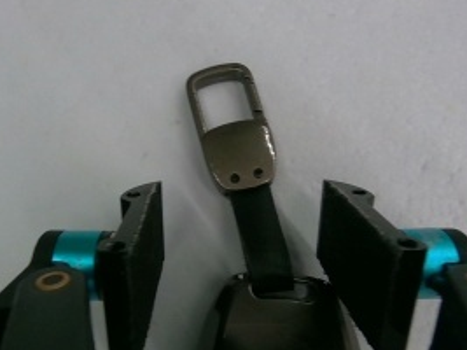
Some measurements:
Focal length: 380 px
Hey, how would you shift the dark key fob at (278, 336) so it ends up where the metal clasp at (230, 119) is? Use the camera's left/right, up/down and forward/back. Measure in mm. Positive means right and up and forward.
[-9, +56, +32]
Estimate the width of the metal clasp: is it above 30 millimetres? Answer yes or no.
no
